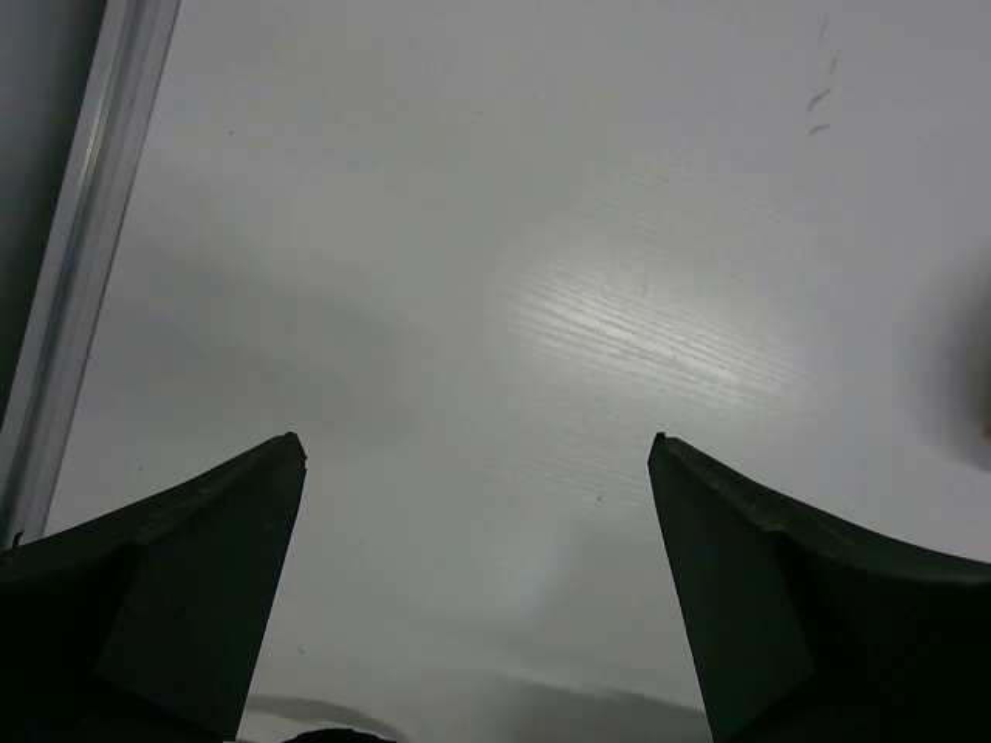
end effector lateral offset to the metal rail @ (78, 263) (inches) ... left: 8.5
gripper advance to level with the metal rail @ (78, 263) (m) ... 0.169
